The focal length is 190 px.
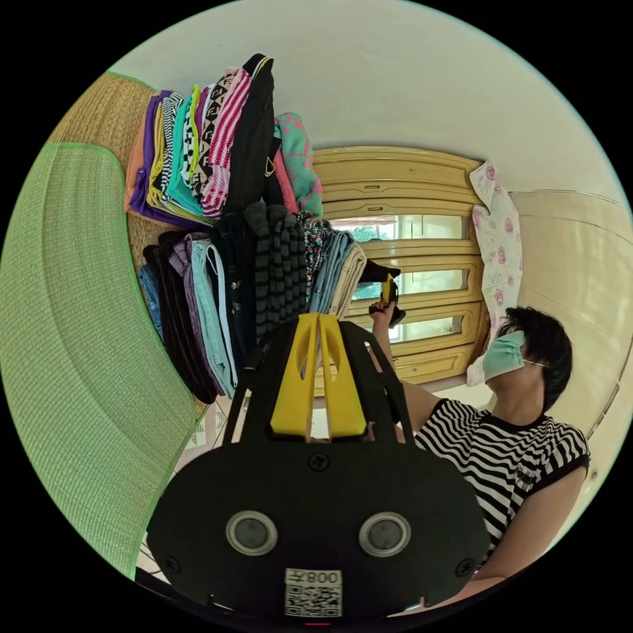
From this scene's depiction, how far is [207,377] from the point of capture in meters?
0.299

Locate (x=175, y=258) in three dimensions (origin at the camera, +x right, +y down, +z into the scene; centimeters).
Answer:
(-20.8, -9.3, 21.2)

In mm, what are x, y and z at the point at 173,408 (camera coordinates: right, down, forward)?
(-249, 147, 239)

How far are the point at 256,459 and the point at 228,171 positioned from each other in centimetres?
32.2

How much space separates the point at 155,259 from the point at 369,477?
32.0 centimetres

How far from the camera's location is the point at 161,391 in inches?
8.81

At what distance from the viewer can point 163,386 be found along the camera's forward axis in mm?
231

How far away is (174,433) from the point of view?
0.223 meters

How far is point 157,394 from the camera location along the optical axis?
21.5 cm

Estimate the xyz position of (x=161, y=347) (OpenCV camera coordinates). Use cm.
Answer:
(-26.4, 4.3, 24.4)

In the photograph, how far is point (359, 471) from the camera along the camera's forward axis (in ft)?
0.144

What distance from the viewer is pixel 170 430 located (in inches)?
8.55

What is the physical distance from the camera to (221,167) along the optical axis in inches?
7.43

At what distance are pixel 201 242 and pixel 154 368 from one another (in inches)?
8.24

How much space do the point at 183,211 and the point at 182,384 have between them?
0.953 feet

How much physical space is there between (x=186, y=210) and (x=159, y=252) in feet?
0.239

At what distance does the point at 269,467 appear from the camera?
45 millimetres
